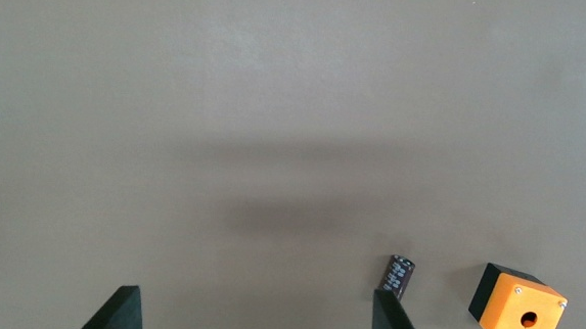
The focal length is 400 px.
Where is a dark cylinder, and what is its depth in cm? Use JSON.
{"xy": [400, 275], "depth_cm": 50.9}
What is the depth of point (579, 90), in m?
0.496
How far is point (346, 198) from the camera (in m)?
0.516
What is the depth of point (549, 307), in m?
0.480
